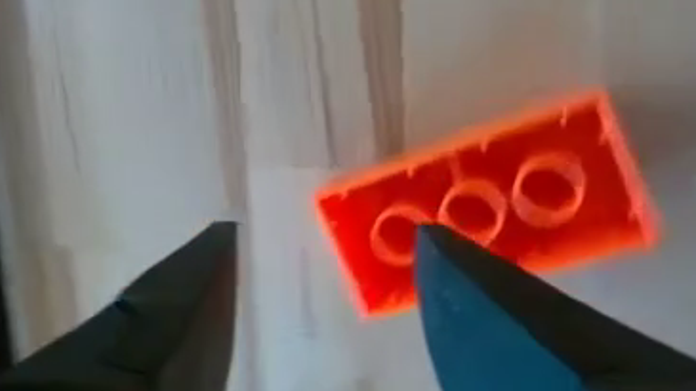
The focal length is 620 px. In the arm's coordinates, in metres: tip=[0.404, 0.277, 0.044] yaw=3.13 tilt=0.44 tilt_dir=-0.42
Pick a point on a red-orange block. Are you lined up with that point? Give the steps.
Red-orange block: at (487, 197)
Going straight down, the gripper lands at: (379, 213)
Gap right in the image ≈ 0.022 m
Gap up in the image ≈ 0.005 m
Image right, in the arm's axes = (cos(yaw), sin(yaw)) = (cos(3.13), sin(3.13)) = (-1.000, 0.012)
Image up, in the arm's axes = (-sin(yaw), cos(yaw)) = (-0.012, -1.000)
Move = gap right × image right + gap up × image up = 0.022 × (-1.000, 0.012) + 0.005 × (-0.012, -1.000) = (-0.022, -0.005) m
New position = tip + move = (0.404, 0.277) + (-0.022, -0.005) = (0.382, 0.272) m
Length of the move = √((-0.022)² + (-0.005)²) = 0.023 m
Lined up (within 0.02 m)? 0.023 ≥ 0.02, so no
